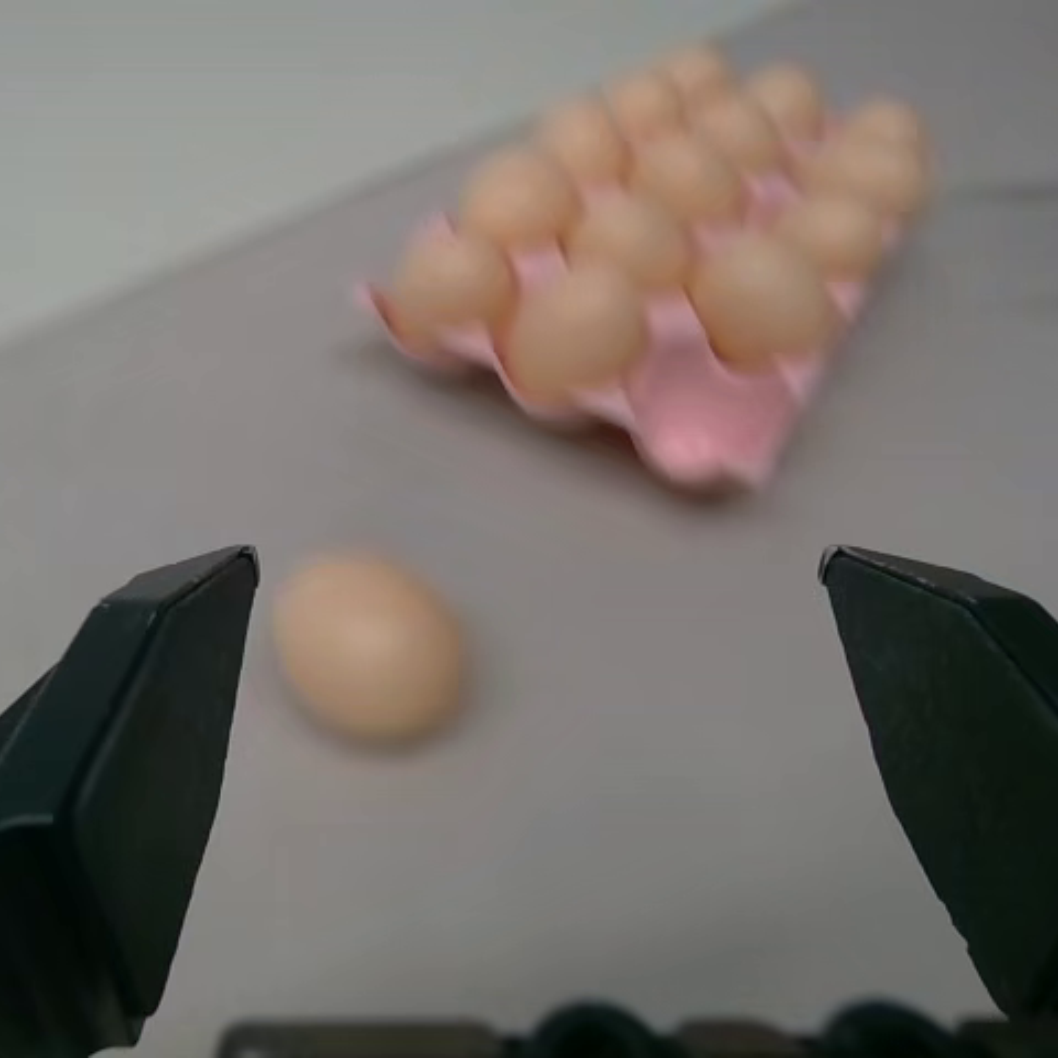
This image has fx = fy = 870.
Side to side, the width of the loose egg is about 5 cm.
The loose egg is at a depth of 19 cm.
